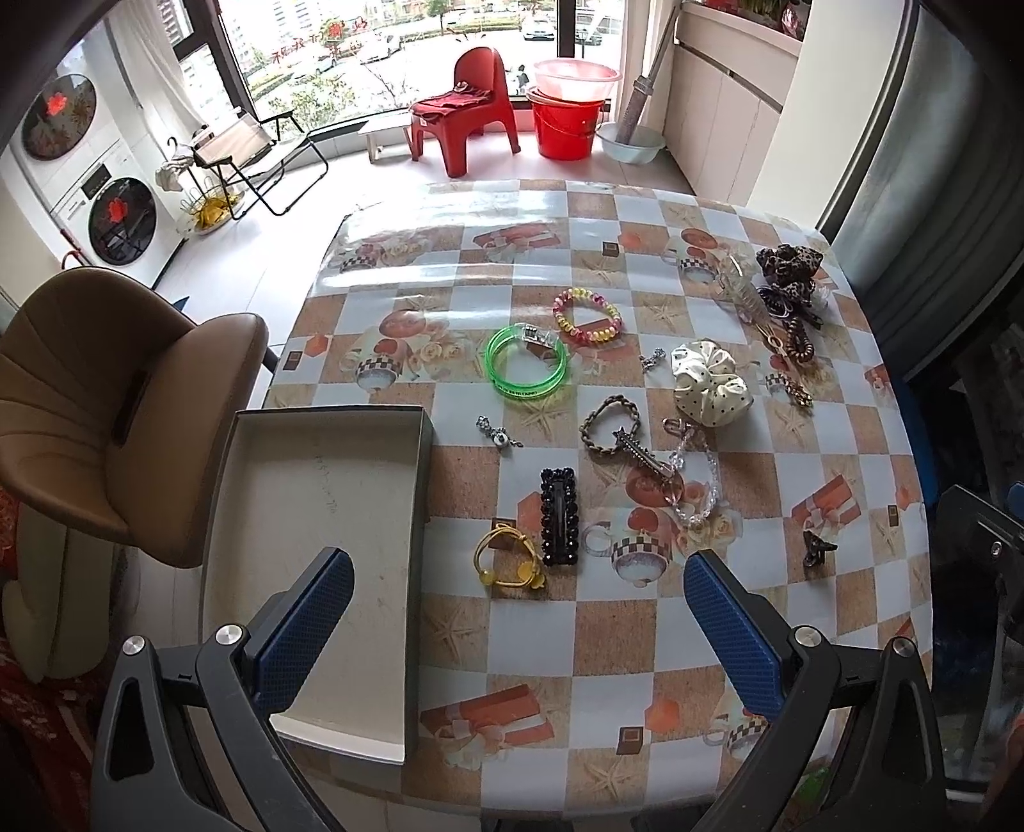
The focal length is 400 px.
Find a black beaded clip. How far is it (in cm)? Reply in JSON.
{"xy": [560, 516], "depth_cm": 30.9}
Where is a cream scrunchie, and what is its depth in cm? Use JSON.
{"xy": [708, 389], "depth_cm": 31.8}
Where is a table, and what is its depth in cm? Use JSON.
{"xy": [639, 646], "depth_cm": 27.0}
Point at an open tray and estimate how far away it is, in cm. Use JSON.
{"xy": [321, 487], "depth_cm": 32.6}
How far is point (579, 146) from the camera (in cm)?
138.2
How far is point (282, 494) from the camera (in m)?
0.323
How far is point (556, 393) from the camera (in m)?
0.361
